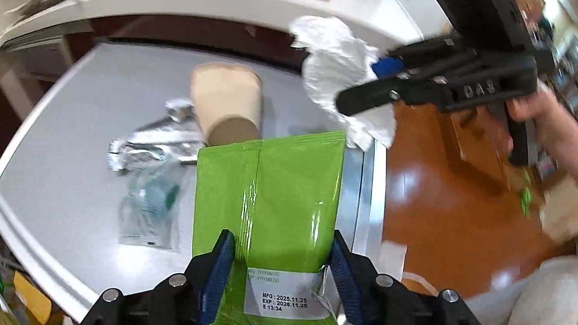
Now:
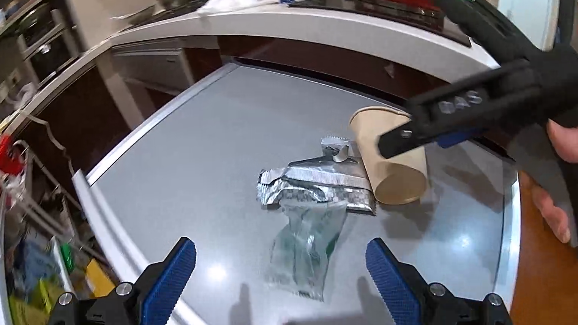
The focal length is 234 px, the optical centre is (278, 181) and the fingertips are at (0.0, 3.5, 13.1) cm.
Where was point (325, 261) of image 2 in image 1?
[164, 211]
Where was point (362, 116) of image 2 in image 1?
[197, 74]
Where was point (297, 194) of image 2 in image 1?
[141, 157]
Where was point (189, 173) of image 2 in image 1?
[60, 154]
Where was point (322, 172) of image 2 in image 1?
[161, 133]
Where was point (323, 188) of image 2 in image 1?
[163, 147]
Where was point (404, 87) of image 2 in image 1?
[270, 47]
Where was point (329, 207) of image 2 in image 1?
[164, 164]
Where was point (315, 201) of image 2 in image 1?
[156, 160]
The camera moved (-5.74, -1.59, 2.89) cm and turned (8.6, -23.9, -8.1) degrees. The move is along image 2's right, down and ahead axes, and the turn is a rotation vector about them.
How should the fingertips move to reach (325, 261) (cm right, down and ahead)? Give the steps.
Match in image 1: (164, 211)
Lens distortion: too large to triangulate
Estimated depth ≈ 18.3 cm
Right of the camera ≈ 3.9 cm
Down from the camera ≈ 6.7 cm
From the fingertips = (right, down, depth) − fingertips = (3.9, 6.7, 18.3) − (0.0, 3.5, 13.1) = (3.9, 3.2, 5.2) cm
Is that point where the fingertips would close? no
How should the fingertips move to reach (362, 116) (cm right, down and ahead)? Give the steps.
Match in image 1: (197, 74)
Lens distortion: too large to triangulate
Estimated depth ≈ 21.9 cm
Right of the camera ≈ 8.4 cm
Down from the camera ≈ -6.6 cm
From the fingertips = (right, down, depth) − fingertips = (8.4, -6.6, 21.9) − (0.0, 3.5, 13.1) = (8.4, -10.1, 8.8) cm
Is that point where the fingertips would close? no
